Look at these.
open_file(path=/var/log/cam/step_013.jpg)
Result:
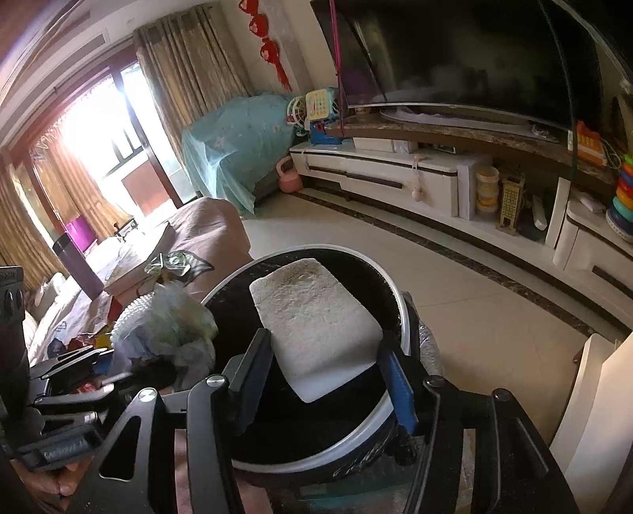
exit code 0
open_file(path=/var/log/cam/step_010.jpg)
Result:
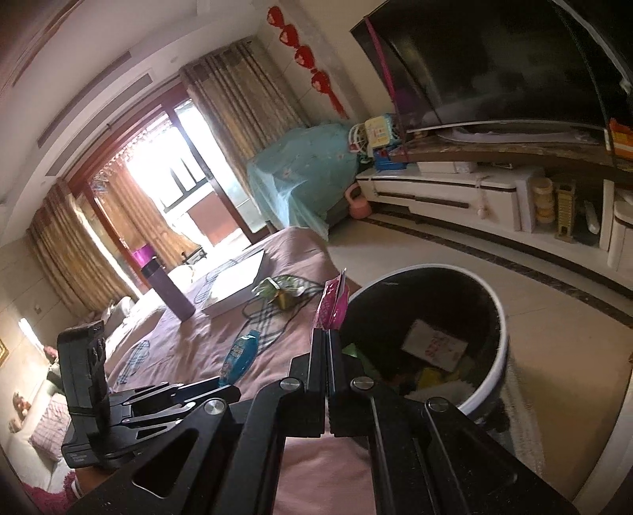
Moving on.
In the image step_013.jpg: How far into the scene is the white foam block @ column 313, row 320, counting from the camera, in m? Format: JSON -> {"value_m": 0.115}
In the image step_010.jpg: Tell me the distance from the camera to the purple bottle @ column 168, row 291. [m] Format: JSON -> {"value_m": 0.581}
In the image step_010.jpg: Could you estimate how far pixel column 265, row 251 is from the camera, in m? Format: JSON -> {"value_m": 0.630}
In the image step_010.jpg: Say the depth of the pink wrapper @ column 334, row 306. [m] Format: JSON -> {"value_m": 0.138}
